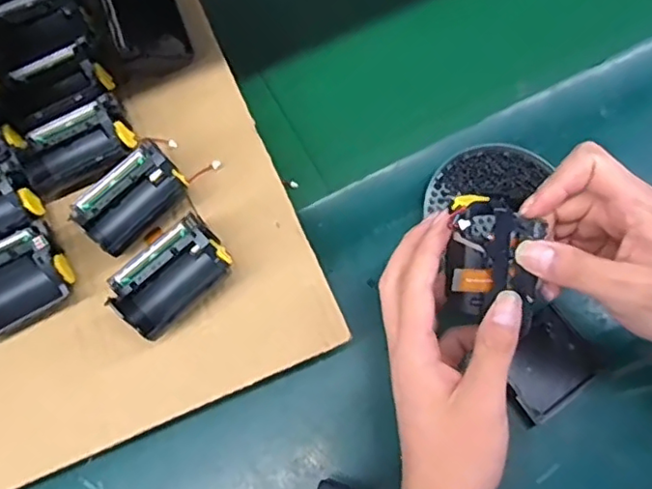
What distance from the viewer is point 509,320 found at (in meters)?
0.32

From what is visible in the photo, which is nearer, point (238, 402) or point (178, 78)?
point (238, 402)

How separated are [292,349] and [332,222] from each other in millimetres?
119

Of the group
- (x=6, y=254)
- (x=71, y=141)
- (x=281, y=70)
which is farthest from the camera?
(x=281, y=70)

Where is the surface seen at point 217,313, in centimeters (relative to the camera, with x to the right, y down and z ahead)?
(-6.9, 4.4, 39.3)

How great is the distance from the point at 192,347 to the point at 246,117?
0.567 ft

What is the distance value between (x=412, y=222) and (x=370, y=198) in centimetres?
3.8

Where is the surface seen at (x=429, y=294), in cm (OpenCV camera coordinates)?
(5.8, 2.8, 33.2)

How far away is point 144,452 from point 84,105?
0.784 ft

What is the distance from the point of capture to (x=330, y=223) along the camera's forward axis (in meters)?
0.47

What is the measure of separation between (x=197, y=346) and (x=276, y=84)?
9.83 inches

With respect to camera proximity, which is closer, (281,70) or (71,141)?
(71,141)

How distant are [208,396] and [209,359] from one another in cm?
2.3

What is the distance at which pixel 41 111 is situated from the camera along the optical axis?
42.5 centimetres

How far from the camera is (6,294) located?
0.39m

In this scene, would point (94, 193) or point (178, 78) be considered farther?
point (178, 78)

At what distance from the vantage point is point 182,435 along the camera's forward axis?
40.7cm

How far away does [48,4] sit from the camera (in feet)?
1.53

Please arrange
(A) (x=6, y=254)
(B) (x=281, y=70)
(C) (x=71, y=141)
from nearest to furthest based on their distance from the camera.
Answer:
(A) (x=6, y=254) → (C) (x=71, y=141) → (B) (x=281, y=70)

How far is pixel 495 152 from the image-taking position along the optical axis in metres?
0.46

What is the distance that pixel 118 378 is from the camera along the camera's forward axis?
1.249ft

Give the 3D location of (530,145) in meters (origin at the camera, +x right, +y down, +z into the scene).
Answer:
(0.166, -0.081, 0.478)

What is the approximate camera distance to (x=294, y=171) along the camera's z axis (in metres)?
0.49
